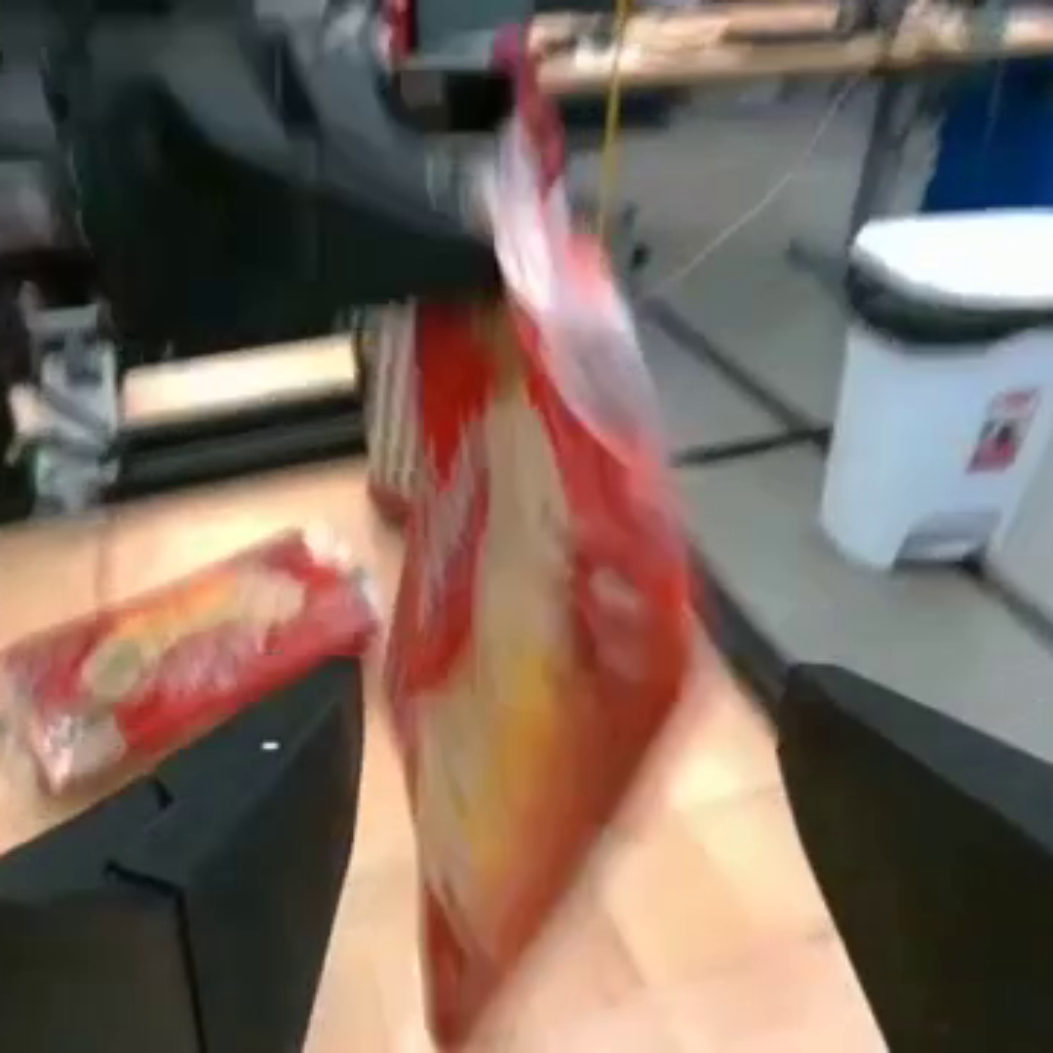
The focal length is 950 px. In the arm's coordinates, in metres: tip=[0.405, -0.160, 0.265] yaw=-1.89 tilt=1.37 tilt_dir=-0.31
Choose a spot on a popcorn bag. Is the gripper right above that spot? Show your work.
Popcorn bag: pixel (539, 644)
Where the gripper would land: (559, 920)
Offset right in the image: about -0.002 m
Offset up in the image: about 0.023 m
Image right, in the arm's axes = (cos(yaw), sin(yaw)) = (cos(-1.89), sin(-1.89)) = (-0.314, -0.949)
Image up, in the arm's axes = (-sin(yaw), cos(yaw)) = (0.949, -0.314)
Move = offset right * image right + offset up * image up = -0.002 * (-0.314, -0.949) + 0.023 * (0.949, -0.314) = (0.022, -0.005) m
New position = tip + move = (0.405, -0.160) + (0.022, -0.005) = (0.427, -0.165) m
Distance to move = sqrt(0.022^2 + (-0.005)^2) = 0.023 m
Lined up (within 0.02 m)? 0.023 >= 0.02, so no
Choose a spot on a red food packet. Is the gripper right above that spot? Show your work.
Red food packet: pixel (124, 682)
Where the gripper would land: (559, 920)
Offset right in the image: about -0.179 m
Offset up in the image: about 0.251 m
Image right, in the arm's axes = (cos(yaw), sin(yaw)) = (cos(-1.89), sin(-1.89)) = (-0.314, -0.949)
Image up, in the arm's axes = (-sin(yaw), cos(yaw)) = (0.949, -0.314)
Move = offset right * image right + offset up * image up = -0.179 * (-0.314, -0.949) + 0.251 * (0.949, -0.314) = (0.294, 0.091) m
New position = tip + move = (0.405, -0.160) + (0.294, 0.091) = (0.699, -0.069) m
Distance to move = sqrt(0.294^2 + 0.091^2) = 0.308 m
Lined up (within 0.02 m)? 0.308 >= 0.02, so no
